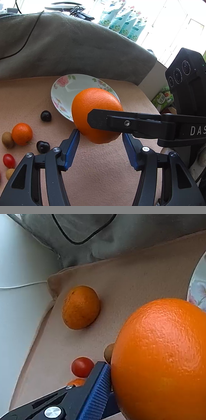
sensor-to-mandarin at (81,307) distance: 365 mm
real distance the mandarin at (81,307) to the surface at (147,334): 270 mm
the surface at (205,405) depth value: 88 mm
the surface at (147,334) z-depth: 101 mm
the surface at (160,417) distance from viewpoint: 91 mm
camera-to-surface at (178,289) distance: 267 mm
